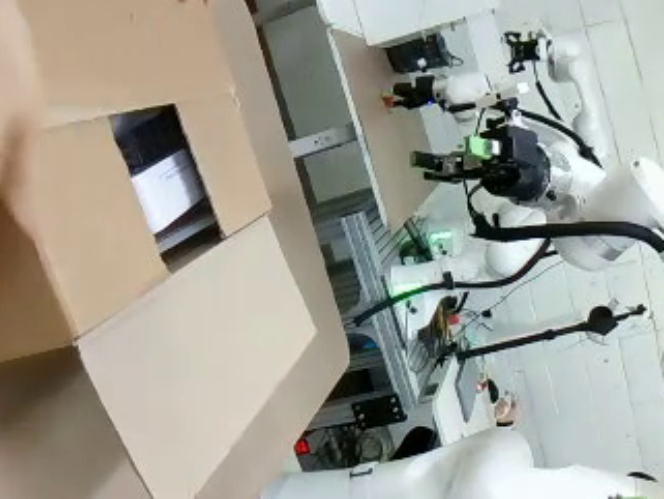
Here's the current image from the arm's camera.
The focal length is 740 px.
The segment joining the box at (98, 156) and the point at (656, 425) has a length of 3.6 meters.
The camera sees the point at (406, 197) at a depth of 2.3 meters.
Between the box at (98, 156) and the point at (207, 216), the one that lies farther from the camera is the point at (207, 216).
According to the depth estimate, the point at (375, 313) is 2.1 meters from the camera.
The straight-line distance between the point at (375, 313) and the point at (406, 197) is 0.4 meters.
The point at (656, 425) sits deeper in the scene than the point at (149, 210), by 2.9 meters.
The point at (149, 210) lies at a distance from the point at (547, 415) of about 3.4 meters.
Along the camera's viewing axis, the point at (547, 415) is 3.6 meters out.
